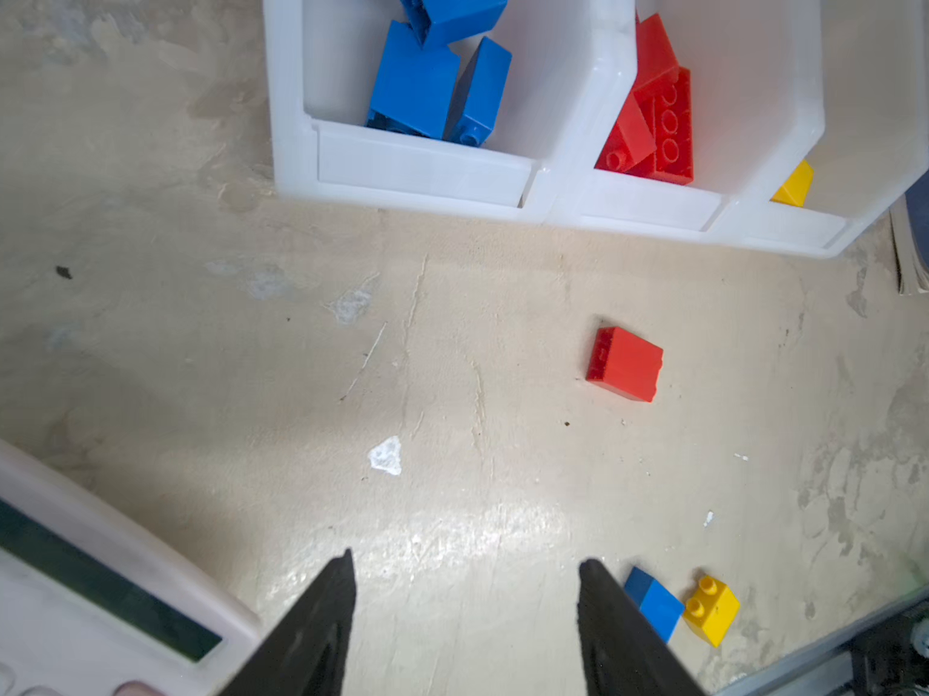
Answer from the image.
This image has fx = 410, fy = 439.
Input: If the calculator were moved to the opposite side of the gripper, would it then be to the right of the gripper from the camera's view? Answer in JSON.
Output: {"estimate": "yes"}
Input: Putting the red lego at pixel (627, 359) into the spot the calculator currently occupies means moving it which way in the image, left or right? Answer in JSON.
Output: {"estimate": "left"}
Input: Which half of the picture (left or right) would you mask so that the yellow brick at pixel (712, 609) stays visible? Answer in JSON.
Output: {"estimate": "left"}
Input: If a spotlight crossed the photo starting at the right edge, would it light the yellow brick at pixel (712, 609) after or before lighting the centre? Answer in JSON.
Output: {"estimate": "before"}
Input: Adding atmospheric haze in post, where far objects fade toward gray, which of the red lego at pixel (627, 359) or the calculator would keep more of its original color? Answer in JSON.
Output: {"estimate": "the calculator"}
